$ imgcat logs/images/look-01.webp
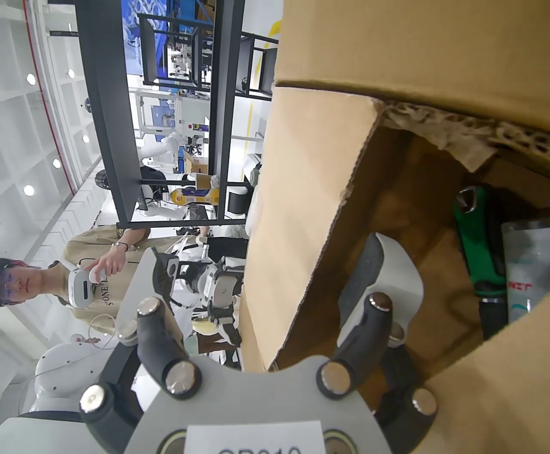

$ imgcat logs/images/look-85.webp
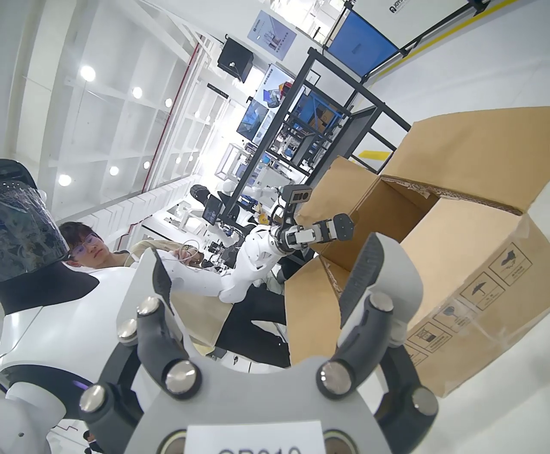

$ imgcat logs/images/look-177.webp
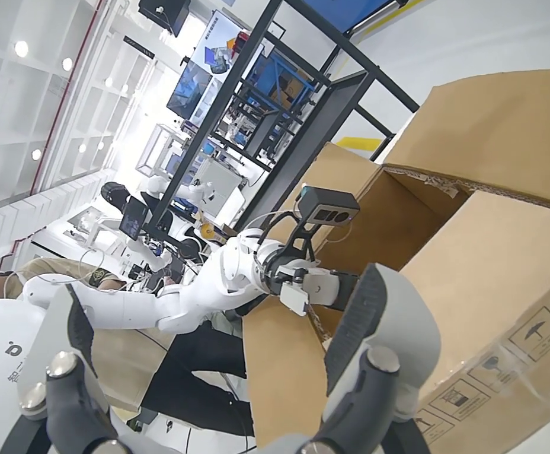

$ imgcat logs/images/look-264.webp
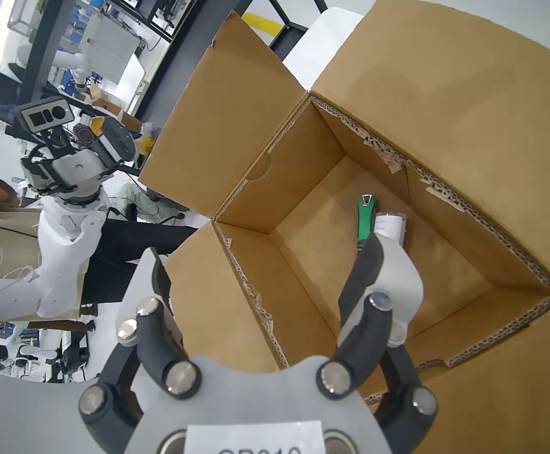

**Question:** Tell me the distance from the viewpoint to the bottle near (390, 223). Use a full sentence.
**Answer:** In camera coordinates, the bottle near (390, 223) has a depth of 11.4 inches.

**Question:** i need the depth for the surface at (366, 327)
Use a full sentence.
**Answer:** The surface at (366, 327) sits 2.6 inches from the camera.

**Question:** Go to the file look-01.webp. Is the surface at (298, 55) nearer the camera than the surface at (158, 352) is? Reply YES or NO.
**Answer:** NO.

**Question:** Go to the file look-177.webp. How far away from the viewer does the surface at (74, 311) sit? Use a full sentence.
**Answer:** The surface at (74, 311) appears at a camera distance of 3.5 inches.

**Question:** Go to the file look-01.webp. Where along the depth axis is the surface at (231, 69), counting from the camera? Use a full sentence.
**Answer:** The distance between the lens and the surface at (231, 69) is 20.2 inches.

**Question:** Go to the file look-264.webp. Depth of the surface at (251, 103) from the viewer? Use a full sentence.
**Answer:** The camera is separated from the surface at (251, 103) by 10.4 inches.

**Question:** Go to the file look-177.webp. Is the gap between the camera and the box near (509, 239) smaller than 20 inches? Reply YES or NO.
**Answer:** YES.

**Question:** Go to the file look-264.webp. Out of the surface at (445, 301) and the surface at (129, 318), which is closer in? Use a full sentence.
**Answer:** Looking at the surface at (445, 301) and the surface at (129, 318), the camera sits closer to the surface at (129, 318).

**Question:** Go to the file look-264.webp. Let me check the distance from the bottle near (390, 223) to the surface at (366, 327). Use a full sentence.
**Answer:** The Euclidean distance from the bottle near (390, 223) to the surface at (366, 327) measures 10.3 inches.

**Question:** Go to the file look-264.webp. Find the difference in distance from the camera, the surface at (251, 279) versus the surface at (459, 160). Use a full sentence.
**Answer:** From the camera, the surface at (251, 279) is more distant than the surface at (459, 160) by 5.5 inches.

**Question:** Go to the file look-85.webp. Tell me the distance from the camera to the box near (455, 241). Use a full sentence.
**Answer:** The box near (455, 241) sits 9.2 inches from the camera.

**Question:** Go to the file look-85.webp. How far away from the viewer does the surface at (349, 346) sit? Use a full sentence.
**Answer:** From where the picture was taken, the surface at (349, 346) is about 2.5 inches away.

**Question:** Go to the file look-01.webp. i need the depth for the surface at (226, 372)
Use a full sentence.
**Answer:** Seen from the camera, the surface at (226, 372) lies at a depth of 2.4 inches.

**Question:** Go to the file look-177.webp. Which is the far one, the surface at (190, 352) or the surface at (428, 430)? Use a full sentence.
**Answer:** Between the surface at (190, 352) and the surface at (428, 430), the one lying at greater depth is the surface at (190, 352).

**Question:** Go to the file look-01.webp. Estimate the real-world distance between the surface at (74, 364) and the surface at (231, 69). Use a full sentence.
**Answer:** The real-world distance between the surface at (74, 364) and the surface at (231, 69) is approximately 30.1 inches.

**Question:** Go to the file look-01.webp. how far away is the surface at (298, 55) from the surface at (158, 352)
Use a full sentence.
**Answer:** Measured point to point, the surface at (158, 352) and the surface at (298, 55) are 6.3 inches apart.

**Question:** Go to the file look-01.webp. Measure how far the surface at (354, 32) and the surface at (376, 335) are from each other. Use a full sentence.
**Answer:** The actual distance between the surface at (354, 32) and the surface at (376, 335) is close to 4.5 inches.

